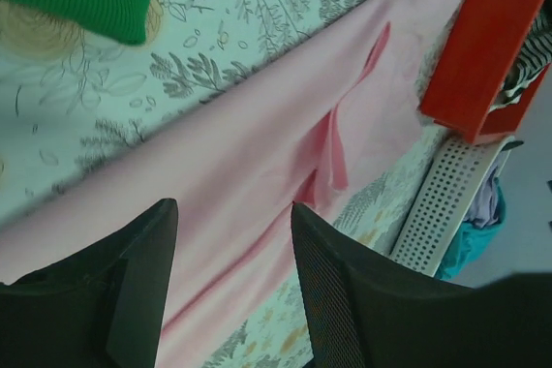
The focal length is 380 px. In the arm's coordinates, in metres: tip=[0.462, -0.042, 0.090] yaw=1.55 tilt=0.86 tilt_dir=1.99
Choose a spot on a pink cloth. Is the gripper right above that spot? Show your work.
Pink cloth: pixel (310, 130)
Spot straight below the gripper: (128, 145)
Error right in the picture ≈ 0.156 m
Error up in the picture ≈ -0.045 m (measured in the arm's xy plane; from this camera angle, the point appears above the landing spot)
Picture right, in the arm's axes = (cos(yaw), sin(yaw)) = (cos(1.55), sin(1.55)) = (0.021, 1.000)
Picture up, in the arm's axes = (-sin(yaw), cos(yaw)) = (-1.000, 0.021)
Move = error right × picture right + error up × picture up = 0.156 × (0.021, 1.000) + (-0.045) × (-1.000, 0.021) = (0.048, 0.155) m
Target = tip + move = (0.462, -0.042) + (0.048, 0.155) = (0.510, 0.113) m
Length of the move = √(0.048² + 0.155²) = 0.162 m
Lined up (within 0.02 m)? 0.162 ≥ 0.02, so no
